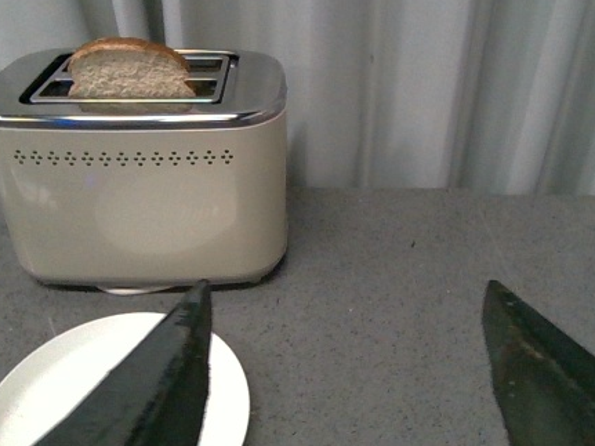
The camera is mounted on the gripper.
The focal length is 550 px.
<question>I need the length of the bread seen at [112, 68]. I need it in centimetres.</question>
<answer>Around 9 cm, longest side.</answer>
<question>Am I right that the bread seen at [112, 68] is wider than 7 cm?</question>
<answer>no</answer>
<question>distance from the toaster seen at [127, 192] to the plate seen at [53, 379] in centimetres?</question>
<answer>They're about 15 cm apart.</answer>
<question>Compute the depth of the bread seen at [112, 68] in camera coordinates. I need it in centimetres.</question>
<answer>Depth: 42 cm.</answer>
